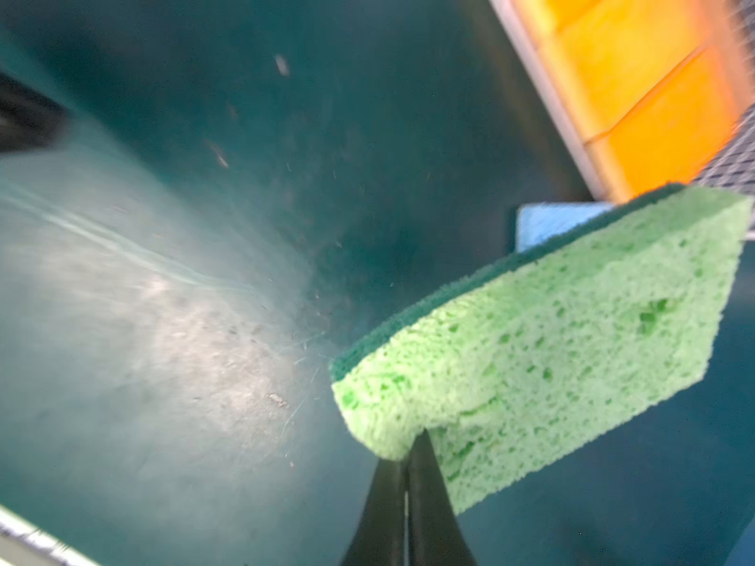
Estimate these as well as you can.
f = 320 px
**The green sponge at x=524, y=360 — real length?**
about 112 mm

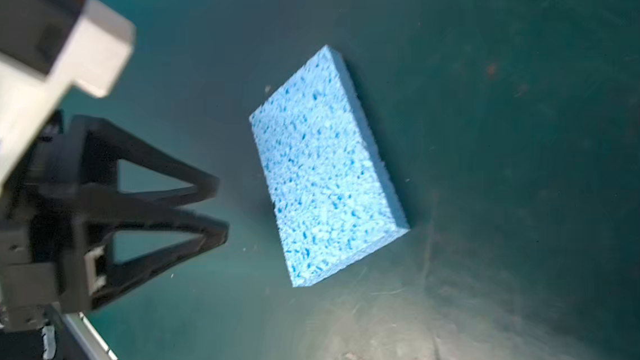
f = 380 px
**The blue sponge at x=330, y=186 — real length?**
about 123 mm

